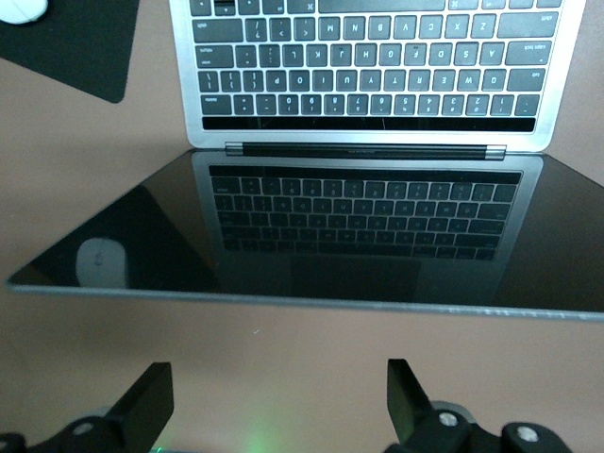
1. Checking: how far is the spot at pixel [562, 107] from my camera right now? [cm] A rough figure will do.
29 cm.
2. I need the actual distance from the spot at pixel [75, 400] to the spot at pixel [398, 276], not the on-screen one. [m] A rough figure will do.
0.50 m.
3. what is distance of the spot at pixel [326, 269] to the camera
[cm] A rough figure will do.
16 cm.
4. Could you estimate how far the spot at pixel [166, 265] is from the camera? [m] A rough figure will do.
0.16 m.
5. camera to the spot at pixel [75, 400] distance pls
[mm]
468 mm.
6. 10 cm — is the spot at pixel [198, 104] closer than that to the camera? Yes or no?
No.
